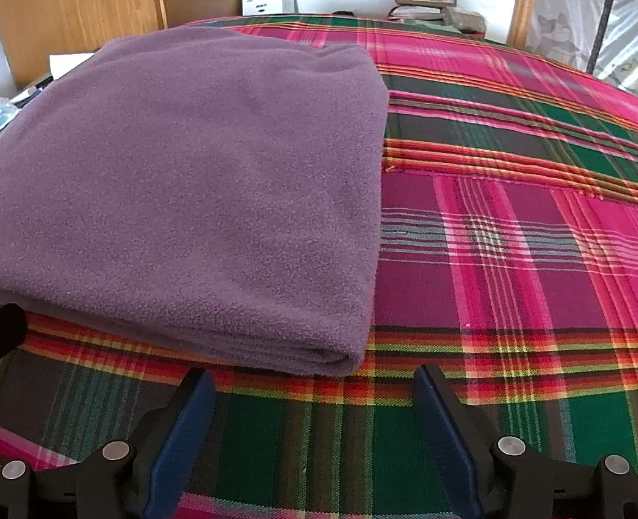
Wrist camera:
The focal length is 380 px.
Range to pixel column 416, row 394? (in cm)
10.9 cm
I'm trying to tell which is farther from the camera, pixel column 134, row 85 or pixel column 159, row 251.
pixel column 134, row 85
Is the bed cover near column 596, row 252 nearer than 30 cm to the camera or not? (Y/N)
Y
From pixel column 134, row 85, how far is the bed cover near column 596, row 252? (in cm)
24.9 cm
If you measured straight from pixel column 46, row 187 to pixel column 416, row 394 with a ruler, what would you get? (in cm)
15.6 cm
